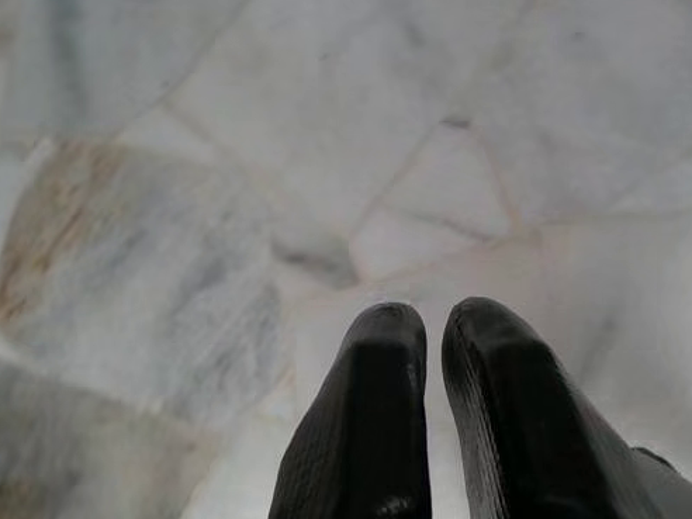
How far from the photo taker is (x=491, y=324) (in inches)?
3.25

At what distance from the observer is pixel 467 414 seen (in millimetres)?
75

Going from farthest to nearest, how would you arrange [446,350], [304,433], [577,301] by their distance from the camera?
[577,301], [446,350], [304,433]

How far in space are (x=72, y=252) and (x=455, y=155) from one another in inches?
21.16

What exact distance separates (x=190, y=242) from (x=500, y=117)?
16.78 inches

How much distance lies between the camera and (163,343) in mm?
746

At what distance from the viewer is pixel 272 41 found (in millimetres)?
811

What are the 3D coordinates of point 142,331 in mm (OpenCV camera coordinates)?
(-263, 94, 756)

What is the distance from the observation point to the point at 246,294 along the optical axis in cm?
73.1

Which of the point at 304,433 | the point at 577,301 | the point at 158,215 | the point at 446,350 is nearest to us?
the point at 304,433

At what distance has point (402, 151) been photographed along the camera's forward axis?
714 mm

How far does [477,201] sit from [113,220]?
1.620 feet

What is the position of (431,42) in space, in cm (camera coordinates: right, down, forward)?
(10.9, -27.7, 73.1)

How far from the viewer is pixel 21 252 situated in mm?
841

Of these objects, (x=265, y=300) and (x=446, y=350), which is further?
(x=265, y=300)

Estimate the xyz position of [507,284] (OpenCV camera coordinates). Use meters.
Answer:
(0.190, 0.030, 0.660)

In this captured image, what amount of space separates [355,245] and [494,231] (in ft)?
0.56

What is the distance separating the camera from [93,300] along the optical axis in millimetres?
786

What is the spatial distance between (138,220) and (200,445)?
312 mm

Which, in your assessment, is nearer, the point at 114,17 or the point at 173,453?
the point at 173,453

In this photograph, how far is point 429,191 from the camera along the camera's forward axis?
27.47 inches

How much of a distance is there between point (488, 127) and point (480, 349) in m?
0.66
